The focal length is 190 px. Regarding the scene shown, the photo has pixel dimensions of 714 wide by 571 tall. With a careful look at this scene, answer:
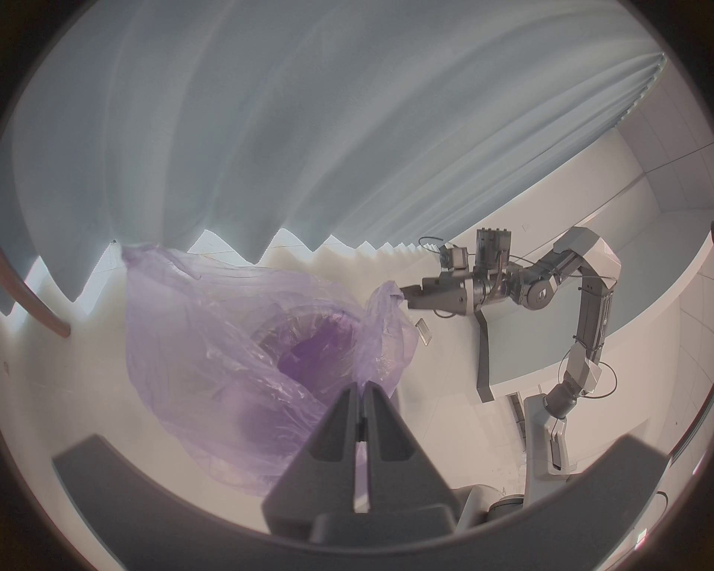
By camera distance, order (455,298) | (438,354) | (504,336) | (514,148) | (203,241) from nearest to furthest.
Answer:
(455,298) < (203,241) < (514,148) < (438,354) < (504,336)

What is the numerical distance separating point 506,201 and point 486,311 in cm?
118.3

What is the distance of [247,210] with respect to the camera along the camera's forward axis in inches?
12.82

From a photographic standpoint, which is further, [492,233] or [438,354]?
[438,354]

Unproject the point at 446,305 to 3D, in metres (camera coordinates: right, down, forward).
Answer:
(0.139, 0.031, 0.281)

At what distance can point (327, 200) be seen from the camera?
47.1cm

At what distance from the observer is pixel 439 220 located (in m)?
1.03

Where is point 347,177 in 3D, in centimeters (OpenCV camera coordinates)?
(-2.2, -25.9, 42.4)

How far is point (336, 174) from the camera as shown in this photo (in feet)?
1.38

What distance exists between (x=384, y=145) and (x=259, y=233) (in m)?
0.33

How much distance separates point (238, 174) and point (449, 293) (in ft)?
1.33

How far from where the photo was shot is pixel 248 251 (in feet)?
1.29

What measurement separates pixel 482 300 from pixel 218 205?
51.0cm

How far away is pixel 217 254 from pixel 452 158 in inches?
27.21

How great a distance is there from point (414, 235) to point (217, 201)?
0.99 metres

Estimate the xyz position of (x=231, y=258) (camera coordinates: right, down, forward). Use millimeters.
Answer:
(-307, -66, 420)

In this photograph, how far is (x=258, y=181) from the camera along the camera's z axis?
0.28m

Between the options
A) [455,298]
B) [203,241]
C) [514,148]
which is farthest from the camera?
[514,148]

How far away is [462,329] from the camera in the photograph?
1.41 meters

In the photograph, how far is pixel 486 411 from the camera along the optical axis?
108.9cm

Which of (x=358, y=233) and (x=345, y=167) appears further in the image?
(x=358, y=233)

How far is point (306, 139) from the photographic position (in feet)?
0.78

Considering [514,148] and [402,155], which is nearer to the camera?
[402,155]
